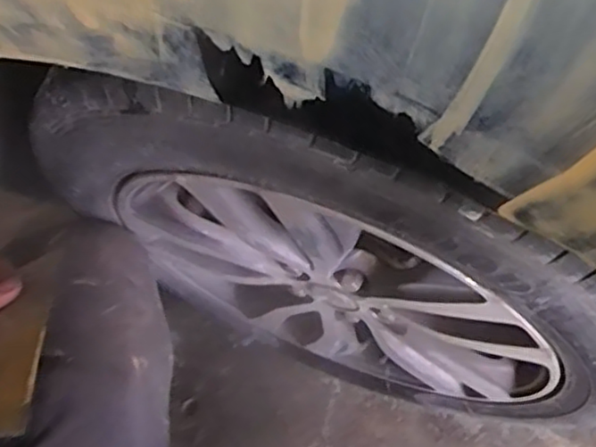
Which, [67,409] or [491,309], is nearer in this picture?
[491,309]

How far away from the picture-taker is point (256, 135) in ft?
1.332

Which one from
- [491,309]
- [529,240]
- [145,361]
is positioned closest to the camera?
[529,240]

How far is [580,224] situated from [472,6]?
0.117 metres

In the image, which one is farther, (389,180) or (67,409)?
(67,409)

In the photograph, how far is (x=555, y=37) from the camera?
0.678 ft

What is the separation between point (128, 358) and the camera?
2.045 feet

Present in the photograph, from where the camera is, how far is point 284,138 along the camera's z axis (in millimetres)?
397

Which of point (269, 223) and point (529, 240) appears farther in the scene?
point (269, 223)

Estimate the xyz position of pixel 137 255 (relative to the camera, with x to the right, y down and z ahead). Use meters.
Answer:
(-0.155, 0.032, 0.679)

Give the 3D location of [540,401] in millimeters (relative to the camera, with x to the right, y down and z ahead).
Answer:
(238, 176, 643)

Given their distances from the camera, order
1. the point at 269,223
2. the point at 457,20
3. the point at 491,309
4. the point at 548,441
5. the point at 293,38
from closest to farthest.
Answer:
the point at 457,20 < the point at 293,38 < the point at 491,309 < the point at 269,223 < the point at 548,441

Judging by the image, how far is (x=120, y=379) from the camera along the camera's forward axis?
0.602 metres

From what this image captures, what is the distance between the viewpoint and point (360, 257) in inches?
23.29

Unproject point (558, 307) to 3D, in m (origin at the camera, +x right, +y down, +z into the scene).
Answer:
(0.170, 0.055, 0.426)

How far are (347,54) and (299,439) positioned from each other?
0.746 m

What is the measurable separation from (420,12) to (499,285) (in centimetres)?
24.3

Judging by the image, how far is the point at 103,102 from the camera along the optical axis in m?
0.467

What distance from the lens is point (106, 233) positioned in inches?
26.99

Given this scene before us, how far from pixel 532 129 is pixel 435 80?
4.0 cm

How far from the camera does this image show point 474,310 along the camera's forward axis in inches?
19.49

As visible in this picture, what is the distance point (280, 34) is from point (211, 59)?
1.61 inches

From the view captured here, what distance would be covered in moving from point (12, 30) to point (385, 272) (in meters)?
0.365
